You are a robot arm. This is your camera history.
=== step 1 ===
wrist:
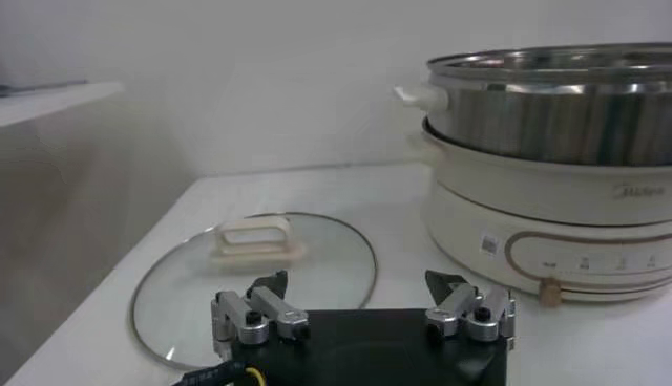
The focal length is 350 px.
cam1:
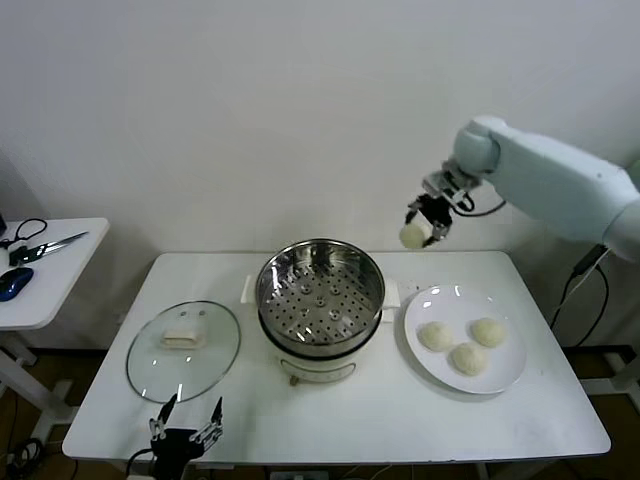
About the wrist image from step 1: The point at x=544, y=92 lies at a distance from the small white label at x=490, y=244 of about 15 cm.
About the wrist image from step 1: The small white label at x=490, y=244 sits 35 cm from the camera.
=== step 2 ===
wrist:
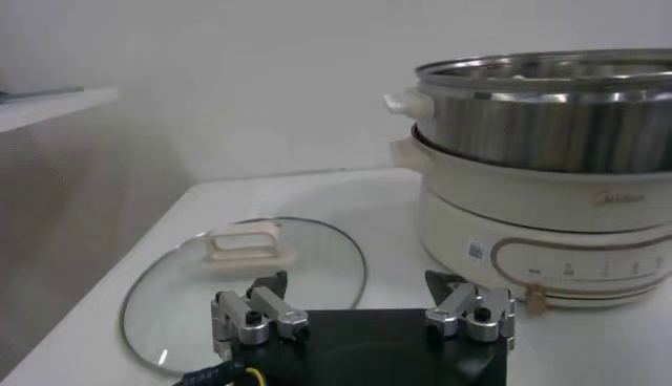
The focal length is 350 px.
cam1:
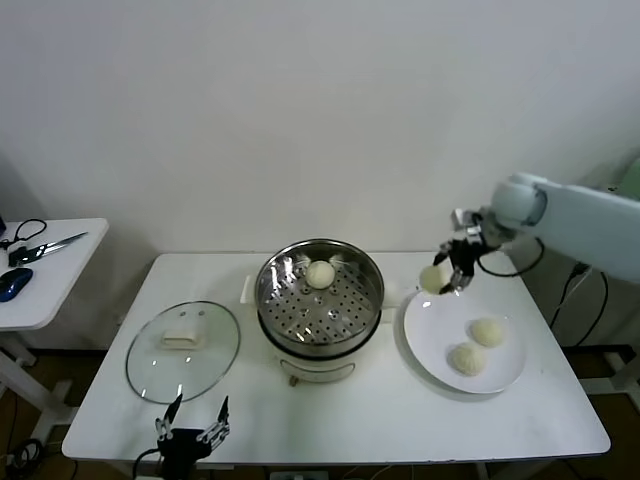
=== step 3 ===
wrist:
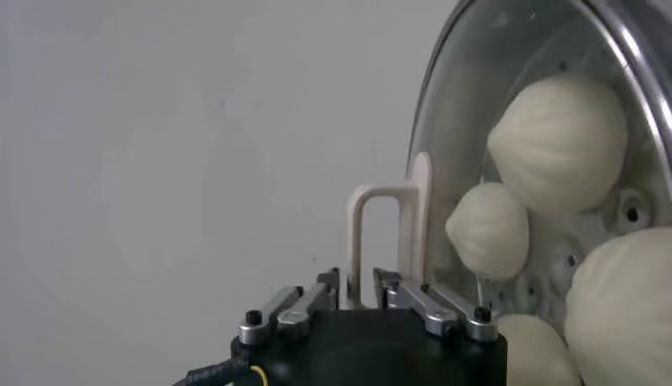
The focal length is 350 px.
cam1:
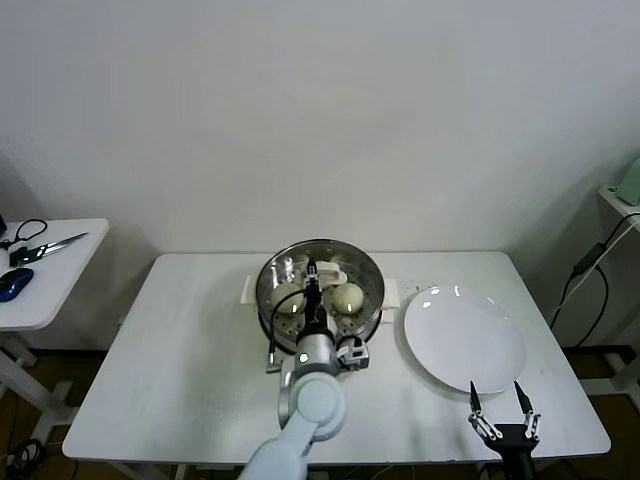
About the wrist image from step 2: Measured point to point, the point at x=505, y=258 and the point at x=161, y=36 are 66 cm apart.
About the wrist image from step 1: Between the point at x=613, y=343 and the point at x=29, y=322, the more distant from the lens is the point at x=29, y=322.
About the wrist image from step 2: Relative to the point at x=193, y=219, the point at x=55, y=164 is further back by 13 cm.
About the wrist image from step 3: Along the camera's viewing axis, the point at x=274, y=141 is 50 cm out.
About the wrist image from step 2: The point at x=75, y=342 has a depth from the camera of 35 cm.
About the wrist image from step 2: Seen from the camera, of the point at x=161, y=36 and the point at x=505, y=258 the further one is the point at x=161, y=36.
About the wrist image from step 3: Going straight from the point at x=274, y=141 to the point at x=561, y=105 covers 38 cm.
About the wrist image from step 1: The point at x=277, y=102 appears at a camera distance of 67 cm.
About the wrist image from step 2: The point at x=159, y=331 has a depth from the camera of 35 cm.
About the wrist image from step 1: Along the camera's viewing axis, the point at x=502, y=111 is 29 cm out.
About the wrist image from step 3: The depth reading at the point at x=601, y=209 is 19 cm.
